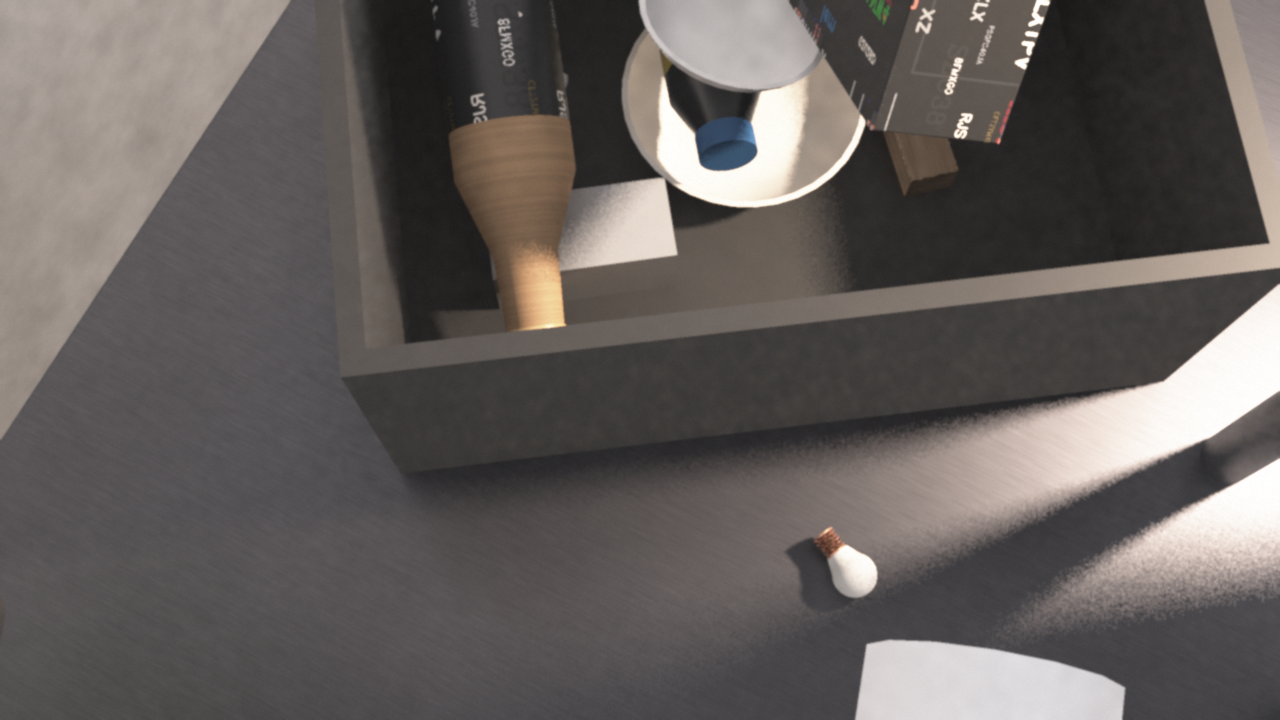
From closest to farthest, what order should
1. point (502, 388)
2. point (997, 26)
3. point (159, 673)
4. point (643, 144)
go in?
point (997, 26)
point (502, 388)
point (159, 673)
point (643, 144)

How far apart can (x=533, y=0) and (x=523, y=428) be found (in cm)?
20.5

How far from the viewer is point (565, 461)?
777mm

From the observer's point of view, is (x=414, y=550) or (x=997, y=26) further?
(x=414, y=550)

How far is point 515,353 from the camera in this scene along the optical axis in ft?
2.021

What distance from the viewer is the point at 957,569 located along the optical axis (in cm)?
76.2

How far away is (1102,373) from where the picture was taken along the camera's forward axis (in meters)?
0.760

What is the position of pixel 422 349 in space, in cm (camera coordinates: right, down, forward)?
(-8.9, -0.4, 61.6)

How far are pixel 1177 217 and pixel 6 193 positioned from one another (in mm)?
851

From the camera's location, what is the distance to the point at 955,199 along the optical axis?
0.820 m

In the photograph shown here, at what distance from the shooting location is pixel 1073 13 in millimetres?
831

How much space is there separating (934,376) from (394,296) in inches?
10.44

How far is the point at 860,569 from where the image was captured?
740 mm

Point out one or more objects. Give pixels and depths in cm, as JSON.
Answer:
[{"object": "bottle", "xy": [510, 143], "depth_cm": 71.6}]

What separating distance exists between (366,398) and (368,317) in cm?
3.5

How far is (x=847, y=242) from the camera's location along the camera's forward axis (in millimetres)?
811

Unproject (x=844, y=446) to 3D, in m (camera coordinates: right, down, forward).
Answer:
(0.105, 0.045, 0.781)

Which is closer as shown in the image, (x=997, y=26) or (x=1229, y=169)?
(x=997, y=26)
